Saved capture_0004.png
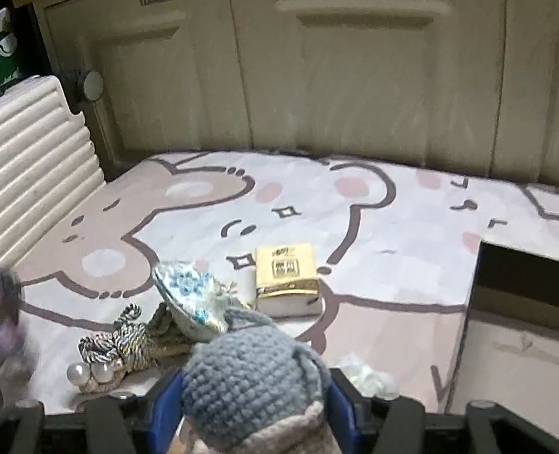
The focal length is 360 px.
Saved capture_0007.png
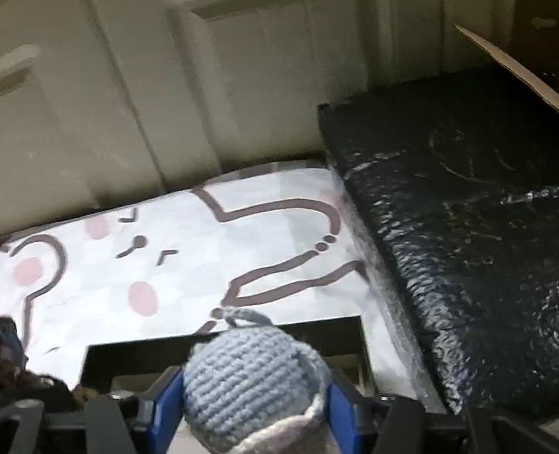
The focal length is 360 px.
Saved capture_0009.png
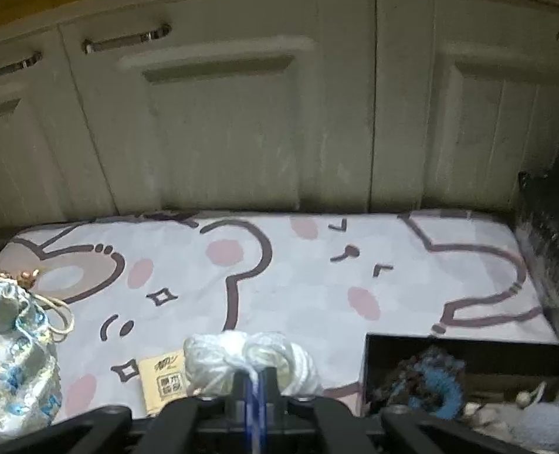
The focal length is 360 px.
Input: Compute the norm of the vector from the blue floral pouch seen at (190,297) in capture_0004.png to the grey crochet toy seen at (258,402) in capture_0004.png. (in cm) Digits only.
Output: 14.7
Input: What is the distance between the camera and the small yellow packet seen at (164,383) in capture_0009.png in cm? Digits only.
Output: 28.6
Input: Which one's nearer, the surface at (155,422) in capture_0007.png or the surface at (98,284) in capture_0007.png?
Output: surface at (155,422) in capture_0007.png
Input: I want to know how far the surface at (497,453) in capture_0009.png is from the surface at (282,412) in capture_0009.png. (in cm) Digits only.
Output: 6.0
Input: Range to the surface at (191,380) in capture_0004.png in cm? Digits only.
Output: 11.0
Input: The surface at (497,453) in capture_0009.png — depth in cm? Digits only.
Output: 6.1
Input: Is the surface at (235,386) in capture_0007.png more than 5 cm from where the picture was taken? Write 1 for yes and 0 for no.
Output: 1
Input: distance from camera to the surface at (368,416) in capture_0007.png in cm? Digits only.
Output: 8.4
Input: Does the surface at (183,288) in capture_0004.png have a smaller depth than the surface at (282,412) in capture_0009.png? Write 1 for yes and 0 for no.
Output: 0
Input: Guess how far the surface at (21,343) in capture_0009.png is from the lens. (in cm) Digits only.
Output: 16.9
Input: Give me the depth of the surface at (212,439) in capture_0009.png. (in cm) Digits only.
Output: 8.2
